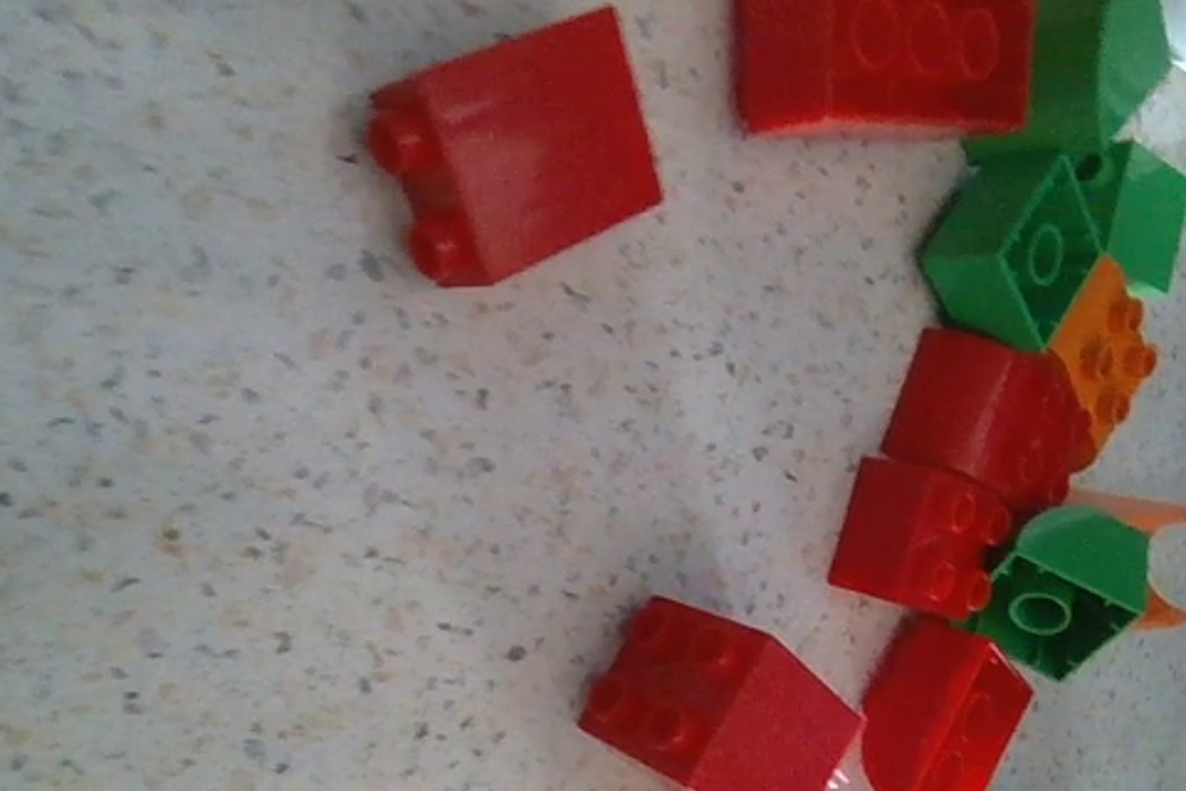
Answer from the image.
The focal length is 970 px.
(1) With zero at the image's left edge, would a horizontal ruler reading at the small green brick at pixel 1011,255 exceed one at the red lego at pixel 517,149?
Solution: Yes
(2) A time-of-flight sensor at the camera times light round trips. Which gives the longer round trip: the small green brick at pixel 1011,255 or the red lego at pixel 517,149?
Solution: The small green brick
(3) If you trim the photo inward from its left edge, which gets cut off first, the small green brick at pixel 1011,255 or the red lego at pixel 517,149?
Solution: The red lego
